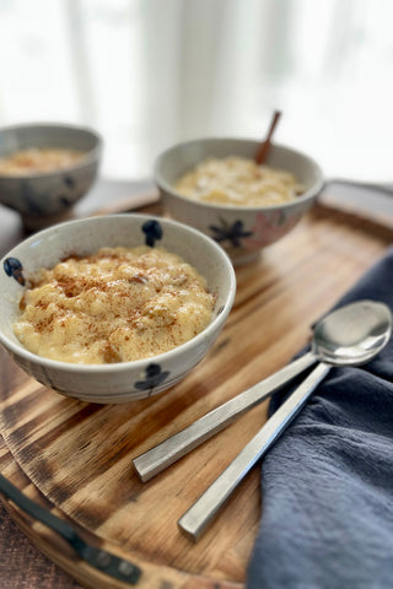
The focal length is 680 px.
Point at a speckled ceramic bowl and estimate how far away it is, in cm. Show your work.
Location: (231, 217)
Endpoints: (155, 179), (308, 207)
Size in pixels = sqrt((308 - 155)**2 + (207 - 179)**2) = 156 px
Physical size ~ 12.0 cm
Distance from the camera = focal length * physical size / size in pixels = 680 * 12.0 / 156 = 52.3 cm
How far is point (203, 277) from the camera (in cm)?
45.5
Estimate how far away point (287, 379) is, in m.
0.43
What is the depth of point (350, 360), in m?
0.45
